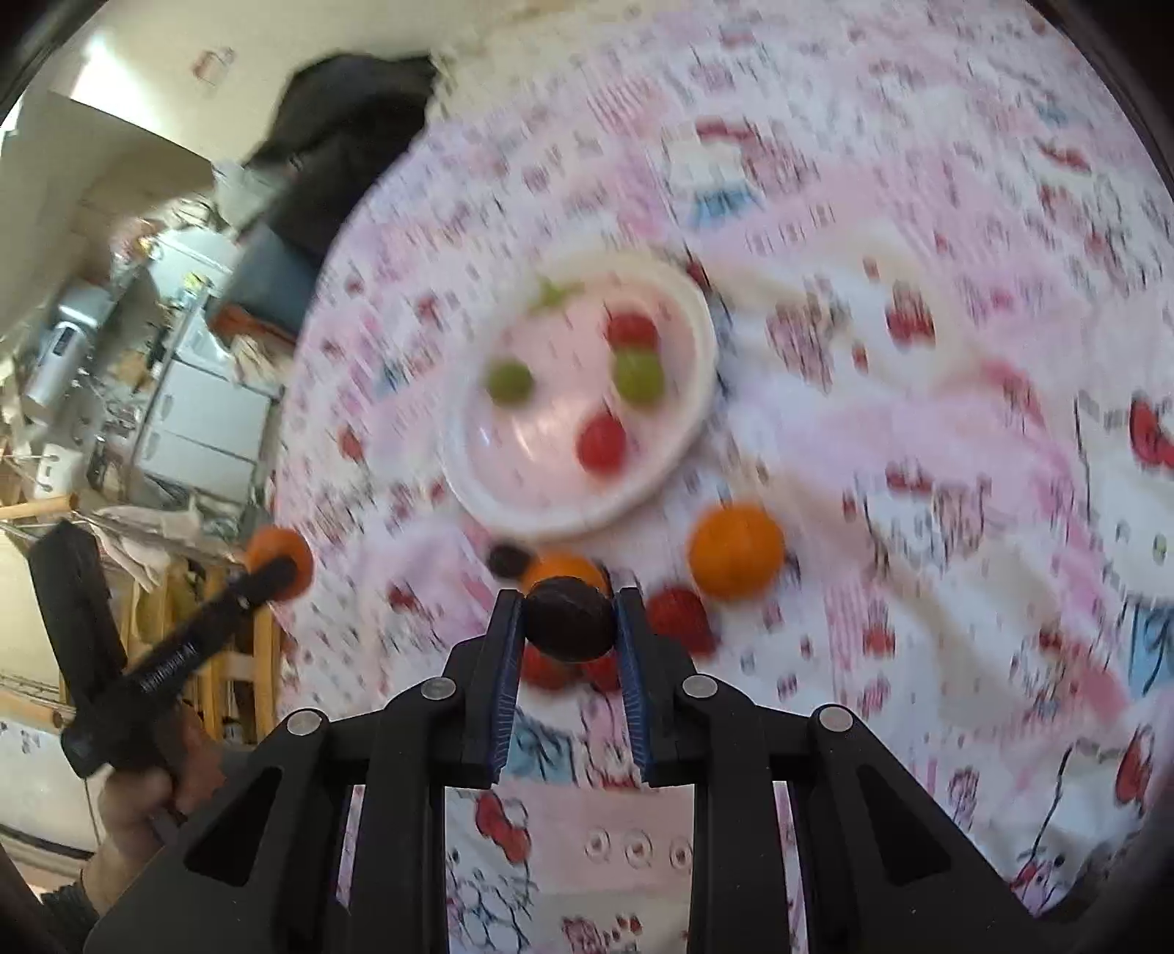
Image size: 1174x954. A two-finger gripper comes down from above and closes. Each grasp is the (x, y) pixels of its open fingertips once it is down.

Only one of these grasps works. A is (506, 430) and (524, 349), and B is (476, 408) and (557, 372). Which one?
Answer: A

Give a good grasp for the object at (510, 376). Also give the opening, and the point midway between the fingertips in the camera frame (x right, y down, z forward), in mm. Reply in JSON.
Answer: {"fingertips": [[490, 417], [538, 357]], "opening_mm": 53, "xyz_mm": [-38, -70, 310]}

